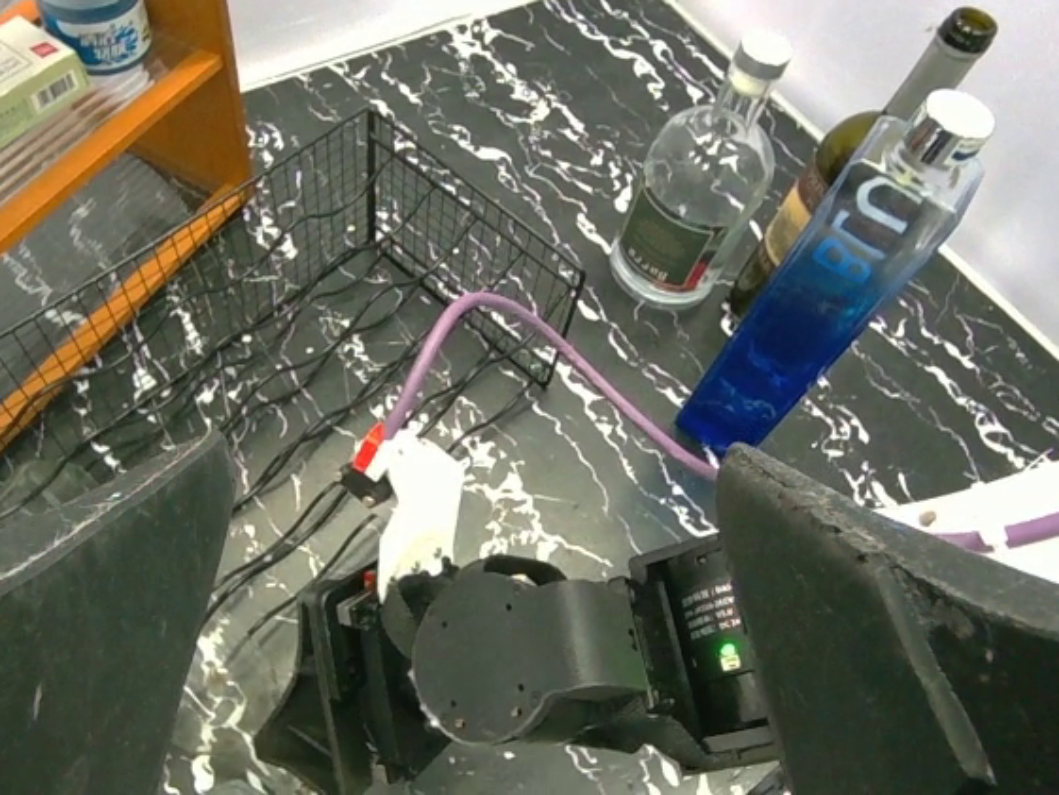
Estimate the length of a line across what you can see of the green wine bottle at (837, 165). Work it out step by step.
True size: about 25.1 cm
Opposite edges: (742, 267), (984, 12)
Size in the image = sqrt((984 - 742)^2 + (267 - 12)^2) = 352 px
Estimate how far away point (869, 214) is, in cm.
41.4
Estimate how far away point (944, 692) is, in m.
0.07
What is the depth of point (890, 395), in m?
0.67
